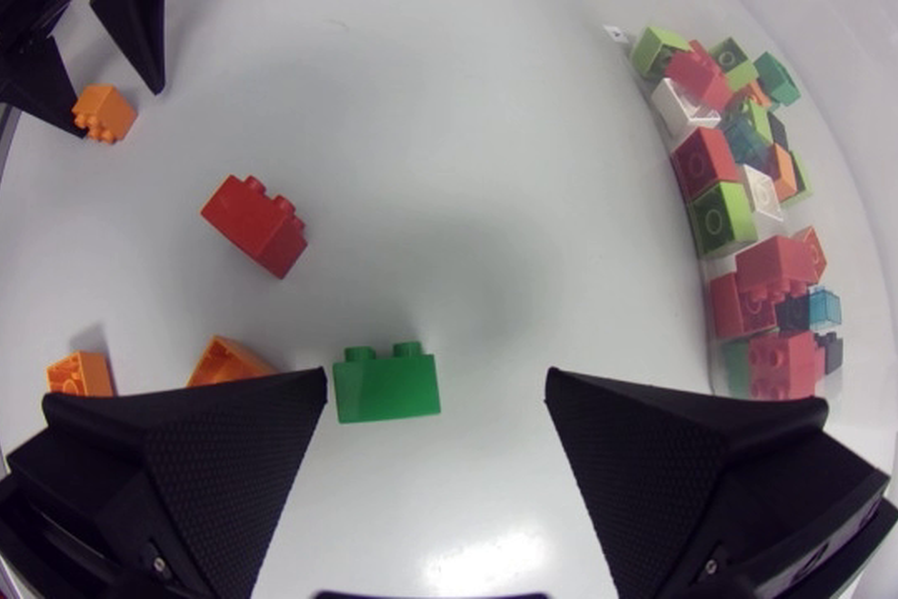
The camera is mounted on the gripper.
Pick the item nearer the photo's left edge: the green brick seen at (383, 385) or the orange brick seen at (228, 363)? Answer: the orange brick
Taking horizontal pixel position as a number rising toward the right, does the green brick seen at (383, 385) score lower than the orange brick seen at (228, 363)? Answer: no
